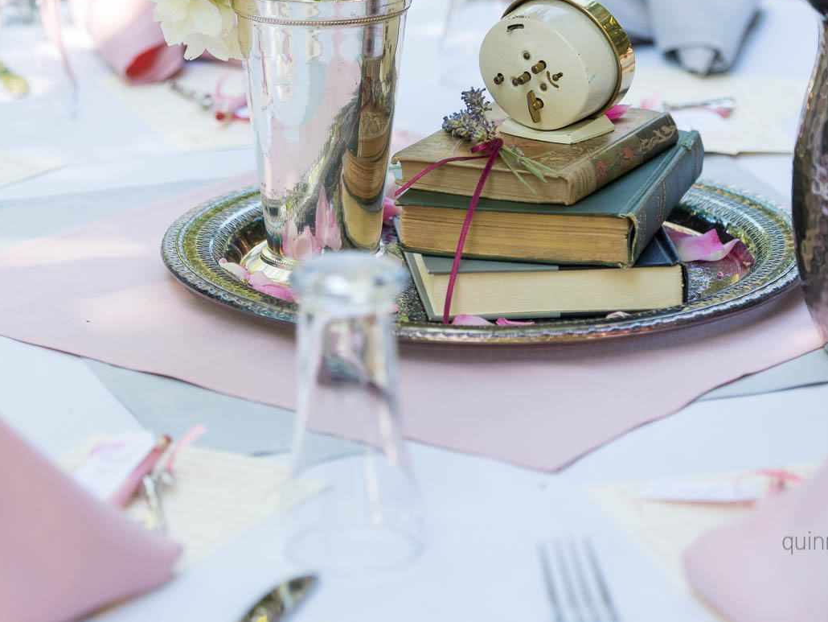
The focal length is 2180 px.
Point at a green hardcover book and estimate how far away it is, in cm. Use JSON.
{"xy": [560, 224], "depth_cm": 112.0}
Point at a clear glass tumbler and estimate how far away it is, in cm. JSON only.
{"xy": [354, 412], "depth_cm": 92.6}
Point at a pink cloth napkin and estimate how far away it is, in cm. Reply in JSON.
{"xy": [260, 356], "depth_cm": 110.5}
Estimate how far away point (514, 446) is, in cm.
101.4
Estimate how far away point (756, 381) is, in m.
1.07
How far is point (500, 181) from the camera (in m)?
1.13
